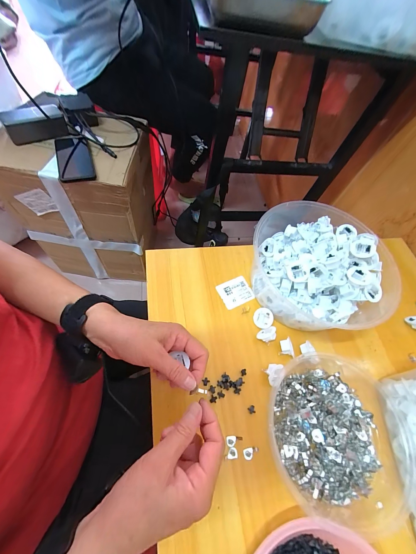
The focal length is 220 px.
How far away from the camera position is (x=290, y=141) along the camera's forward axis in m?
1.143

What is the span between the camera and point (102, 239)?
69.4 centimetres

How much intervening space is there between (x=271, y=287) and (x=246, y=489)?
26.7cm

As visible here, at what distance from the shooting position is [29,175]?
19.51 inches

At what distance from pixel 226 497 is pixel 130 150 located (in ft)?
2.264

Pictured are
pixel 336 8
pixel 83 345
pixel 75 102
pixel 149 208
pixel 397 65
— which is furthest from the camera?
pixel 149 208

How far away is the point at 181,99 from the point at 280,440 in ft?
3.049

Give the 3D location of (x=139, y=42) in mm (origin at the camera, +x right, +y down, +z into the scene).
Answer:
(-175, -600, 569)

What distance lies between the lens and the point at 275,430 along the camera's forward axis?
30.1 cm

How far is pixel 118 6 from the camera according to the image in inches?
19.72

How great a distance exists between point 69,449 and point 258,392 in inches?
10.01

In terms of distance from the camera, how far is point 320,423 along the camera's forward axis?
30.5 centimetres

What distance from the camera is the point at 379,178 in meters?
0.601

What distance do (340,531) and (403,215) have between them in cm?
63.6

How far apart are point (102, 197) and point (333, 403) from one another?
0.617m

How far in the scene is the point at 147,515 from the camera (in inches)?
6.66

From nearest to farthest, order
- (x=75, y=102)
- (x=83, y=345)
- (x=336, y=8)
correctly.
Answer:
(x=83, y=345) → (x=336, y=8) → (x=75, y=102)

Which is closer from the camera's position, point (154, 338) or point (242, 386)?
point (154, 338)

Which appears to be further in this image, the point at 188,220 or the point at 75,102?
the point at 188,220

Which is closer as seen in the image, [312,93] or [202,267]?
[202,267]

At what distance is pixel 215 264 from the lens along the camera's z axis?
0.423 m

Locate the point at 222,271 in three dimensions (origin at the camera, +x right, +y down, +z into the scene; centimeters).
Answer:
(2.7, -1.0, 42.0)

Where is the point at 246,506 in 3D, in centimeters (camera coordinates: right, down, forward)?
(4.6, 27.2, 26.4)
